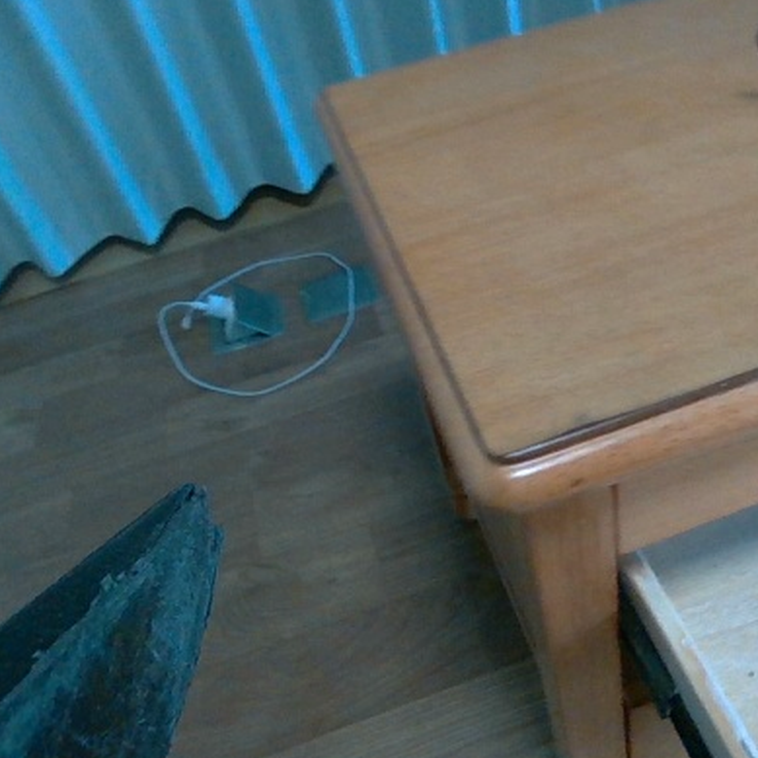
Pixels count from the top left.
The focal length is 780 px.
[request] Forward distance along the tool axis, fingertips to the drawer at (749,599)? I need it in millimeters. No need to be exact. Just the number.
[reply] 233
[request] Which way should the end effector shift to line up with the drawer, left or right?
[reply] right
[request] In the robot's wrist image, does the tool tip move up or down to aim at the drawer?
[reply] down
